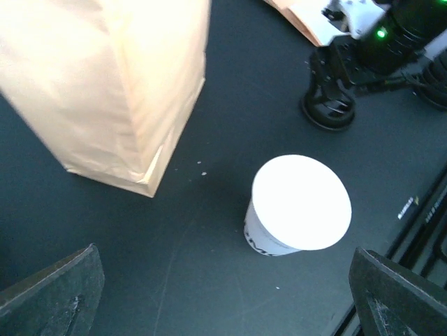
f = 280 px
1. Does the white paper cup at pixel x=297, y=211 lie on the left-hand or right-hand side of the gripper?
right
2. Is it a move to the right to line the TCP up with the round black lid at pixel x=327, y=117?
yes
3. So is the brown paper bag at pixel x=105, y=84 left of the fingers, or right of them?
left
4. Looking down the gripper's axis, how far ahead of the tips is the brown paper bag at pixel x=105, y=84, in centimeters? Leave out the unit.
10.3
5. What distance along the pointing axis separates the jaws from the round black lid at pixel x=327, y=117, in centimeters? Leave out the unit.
33.0
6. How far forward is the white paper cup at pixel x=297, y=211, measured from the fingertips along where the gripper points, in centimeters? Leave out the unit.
12.3
